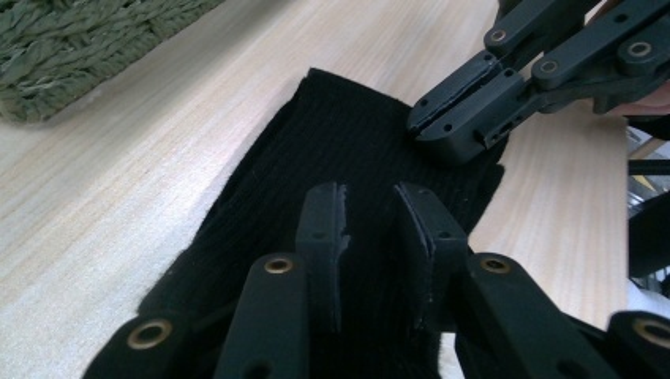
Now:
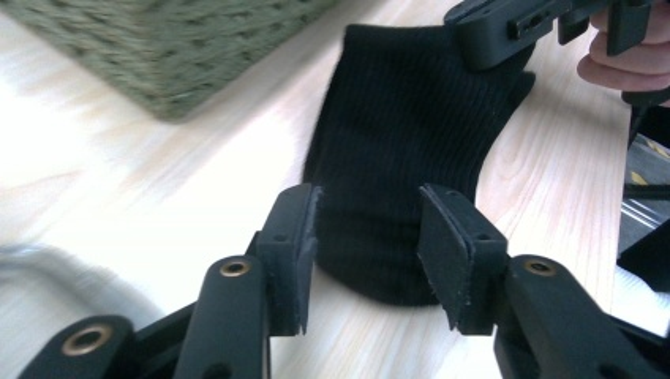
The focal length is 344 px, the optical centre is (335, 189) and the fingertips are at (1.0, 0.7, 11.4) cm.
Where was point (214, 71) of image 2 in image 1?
[96, 51]
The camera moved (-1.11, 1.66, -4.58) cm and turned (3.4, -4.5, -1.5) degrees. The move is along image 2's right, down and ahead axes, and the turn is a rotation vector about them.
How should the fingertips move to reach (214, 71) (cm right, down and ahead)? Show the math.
Match in image 1: (96, 51)
Lens distortion: small
With the camera's turn undone = (96, 51) rotated by (-3.4, 4.5, 1.5) degrees = (142, 75)
Shift in x = 142 − 214 = -72 px
Pixels from centre = 142 − 335 = -193 px
Depth = (focal length × move right − pixels from centre × move ahead) ÷ shift = (344 × (-1.11) − (-193) × (-4.58)) ÷ (-72) = (-381.84 − 883.94) ÷ (-72) = -1265.78 ÷ (-72) = 17.6 cm
Right of the camera = (x − centre x) × depth ÷ focal length = (214 − 335) × 17.6 ÷ 344 = -6.2 cm
Down from the camera = (y − centre y) × depth ÷ focal length = (71 − 189) × 17.6 ÷ 344 = -6.0 cm
From the fingertips = (right, down, depth) − fingertips = (-6.2, -6.0, 17.6) − (1.0, 0.7, 11.4) = (-7.2, -6.7, 6.2) cm
Is that point where the fingertips would close? no
